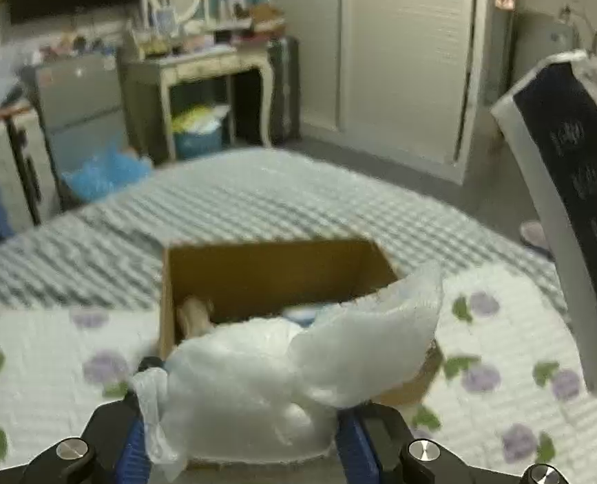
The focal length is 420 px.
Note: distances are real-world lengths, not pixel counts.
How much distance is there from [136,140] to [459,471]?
2.20m

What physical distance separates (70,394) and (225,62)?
206.7cm

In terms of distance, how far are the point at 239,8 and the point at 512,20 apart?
1.90 meters

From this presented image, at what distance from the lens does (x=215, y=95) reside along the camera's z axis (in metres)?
2.48

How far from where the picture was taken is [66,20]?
166.5 cm

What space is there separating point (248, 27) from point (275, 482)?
2368mm

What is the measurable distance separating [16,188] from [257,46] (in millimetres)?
1484

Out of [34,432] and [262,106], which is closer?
[34,432]

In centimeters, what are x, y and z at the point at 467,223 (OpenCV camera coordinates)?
(27.0, -3.1, 64.2)

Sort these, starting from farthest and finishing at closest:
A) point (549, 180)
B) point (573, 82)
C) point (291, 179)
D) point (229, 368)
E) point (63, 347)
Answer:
1. point (291, 179)
2. point (63, 347)
3. point (549, 180)
4. point (573, 82)
5. point (229, 368)

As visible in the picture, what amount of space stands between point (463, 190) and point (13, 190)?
226.5cm

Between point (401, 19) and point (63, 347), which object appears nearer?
point (63, 347)

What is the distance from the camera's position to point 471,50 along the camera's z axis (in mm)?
1961

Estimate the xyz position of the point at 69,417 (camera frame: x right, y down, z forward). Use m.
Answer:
(-0.206, 0.162, 0.324)

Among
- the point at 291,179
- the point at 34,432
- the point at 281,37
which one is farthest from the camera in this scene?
the point at 281,37

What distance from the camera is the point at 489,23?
6.288 feet

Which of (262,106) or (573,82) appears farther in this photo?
(262,106)

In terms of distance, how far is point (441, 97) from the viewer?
2187 millimetres

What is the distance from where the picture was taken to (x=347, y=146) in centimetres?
271.1

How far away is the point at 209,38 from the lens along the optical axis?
2069mm

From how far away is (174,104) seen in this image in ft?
6.91

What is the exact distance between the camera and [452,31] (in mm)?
1961

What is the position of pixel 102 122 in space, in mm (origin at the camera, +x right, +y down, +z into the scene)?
(-875, -561, 1737)
